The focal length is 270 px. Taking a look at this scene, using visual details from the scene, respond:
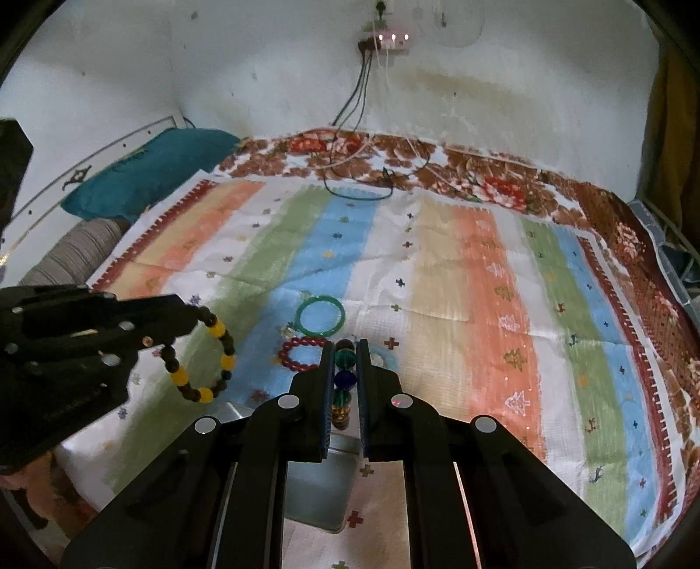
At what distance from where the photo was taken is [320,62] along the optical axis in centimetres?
72.1

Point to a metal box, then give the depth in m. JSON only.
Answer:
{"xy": [319, 477], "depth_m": 0.226}

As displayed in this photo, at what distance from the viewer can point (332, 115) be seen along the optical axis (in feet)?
2.826

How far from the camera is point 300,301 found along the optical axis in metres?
0.416

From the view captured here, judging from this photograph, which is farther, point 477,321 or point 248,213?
point 248,213

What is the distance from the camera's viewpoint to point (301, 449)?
0.063m

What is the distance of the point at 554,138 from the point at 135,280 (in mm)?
1350

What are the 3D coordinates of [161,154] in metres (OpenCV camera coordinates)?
(-0.667, -0.467, 0.696)

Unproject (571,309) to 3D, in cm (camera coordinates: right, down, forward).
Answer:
(44.2, 4.7, 39.9)

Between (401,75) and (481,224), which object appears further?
(401,75)

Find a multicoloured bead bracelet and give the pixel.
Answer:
(345, 358)

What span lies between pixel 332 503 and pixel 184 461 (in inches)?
9.34

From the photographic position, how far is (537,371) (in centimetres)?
31.4

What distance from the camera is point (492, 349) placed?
13.60 inches

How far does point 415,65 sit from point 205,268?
89.2 cm

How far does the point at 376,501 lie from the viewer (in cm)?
21.0

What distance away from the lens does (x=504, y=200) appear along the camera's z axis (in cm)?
67.8

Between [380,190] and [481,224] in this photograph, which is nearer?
[481,224]

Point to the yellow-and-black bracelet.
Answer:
[228,360]

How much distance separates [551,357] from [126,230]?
1003mm
